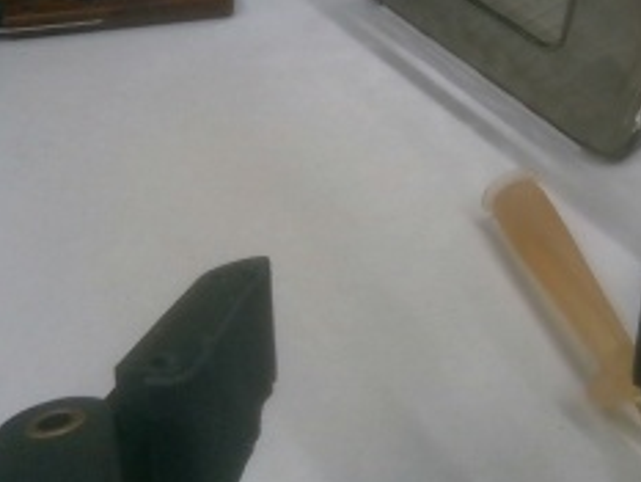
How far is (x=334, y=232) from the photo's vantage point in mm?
204

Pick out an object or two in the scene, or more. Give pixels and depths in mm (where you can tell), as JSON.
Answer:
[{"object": "pale wooden-handled clear spoon", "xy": [562, 285]}, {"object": "white bench", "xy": [92, 174], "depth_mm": 229}]

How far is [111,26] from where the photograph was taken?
0.924ft

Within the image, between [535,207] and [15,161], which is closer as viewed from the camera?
[535,207]

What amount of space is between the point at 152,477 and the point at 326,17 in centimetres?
24.8

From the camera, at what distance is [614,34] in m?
0.176

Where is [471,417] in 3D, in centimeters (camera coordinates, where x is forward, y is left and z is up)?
(16.1, -4.2, -4.9)

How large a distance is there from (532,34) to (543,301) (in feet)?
0.318

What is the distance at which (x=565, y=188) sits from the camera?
206 mm

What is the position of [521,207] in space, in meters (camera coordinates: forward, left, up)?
(0.187, -0.065, 0.011)

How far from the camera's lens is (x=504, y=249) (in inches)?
7.59

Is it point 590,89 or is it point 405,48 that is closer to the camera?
point 590,89

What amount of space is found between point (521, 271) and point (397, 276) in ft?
0.132

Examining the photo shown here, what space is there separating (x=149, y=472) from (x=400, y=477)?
102 mm

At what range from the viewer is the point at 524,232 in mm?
184

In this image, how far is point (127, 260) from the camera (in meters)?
0.204

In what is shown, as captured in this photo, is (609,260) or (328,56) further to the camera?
(328,56)

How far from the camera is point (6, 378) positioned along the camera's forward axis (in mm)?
182
